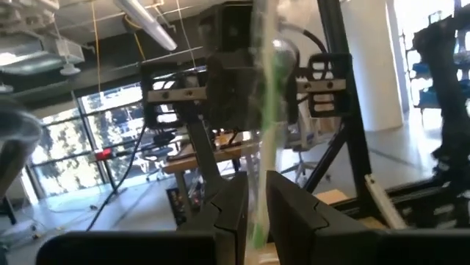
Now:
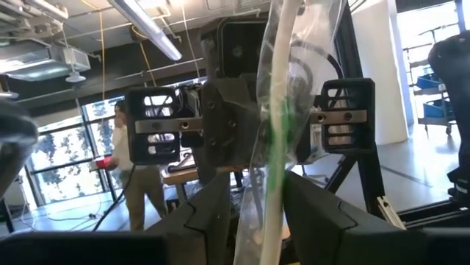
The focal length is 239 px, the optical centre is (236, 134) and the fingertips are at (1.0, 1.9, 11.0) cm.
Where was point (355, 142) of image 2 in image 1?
[336, 108]
